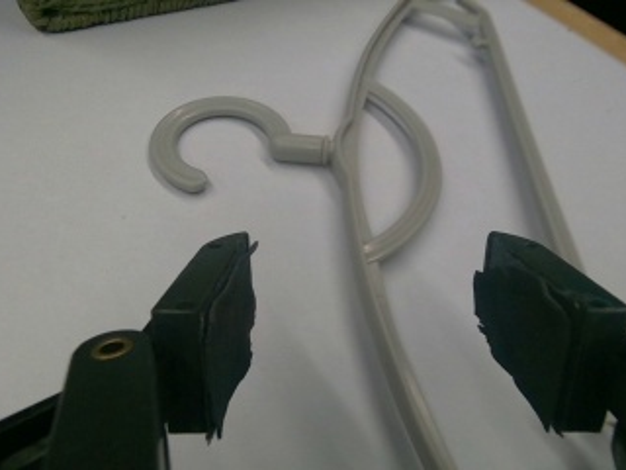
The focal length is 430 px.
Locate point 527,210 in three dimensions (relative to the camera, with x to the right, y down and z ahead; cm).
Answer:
(10.6, -1.2, 20.6)

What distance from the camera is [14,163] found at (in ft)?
0.605

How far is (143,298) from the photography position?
0.156m

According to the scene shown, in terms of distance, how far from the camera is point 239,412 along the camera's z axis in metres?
0.139

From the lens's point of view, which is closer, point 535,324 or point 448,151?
point 535,324

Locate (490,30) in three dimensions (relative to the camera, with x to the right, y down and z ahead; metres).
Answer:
(0.127, -0.146, 0.297)

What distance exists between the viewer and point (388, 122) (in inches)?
9.10

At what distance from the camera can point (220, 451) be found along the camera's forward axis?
131 millimetres

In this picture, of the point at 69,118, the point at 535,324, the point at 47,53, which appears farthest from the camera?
the point at 47,53

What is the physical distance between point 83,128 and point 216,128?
60 mm

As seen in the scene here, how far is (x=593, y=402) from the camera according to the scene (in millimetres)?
70

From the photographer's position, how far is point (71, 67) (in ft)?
0.736

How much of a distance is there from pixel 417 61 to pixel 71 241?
221 mm

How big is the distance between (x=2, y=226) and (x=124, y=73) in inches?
4.05

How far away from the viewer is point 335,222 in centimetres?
18.7

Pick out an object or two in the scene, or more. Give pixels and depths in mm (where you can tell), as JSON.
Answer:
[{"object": "white table", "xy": [44, 243], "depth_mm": 164}, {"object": "grey hanger", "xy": [376, 196]}]

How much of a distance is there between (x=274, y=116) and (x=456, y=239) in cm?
10.7

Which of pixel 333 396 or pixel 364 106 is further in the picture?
pixel 364 106
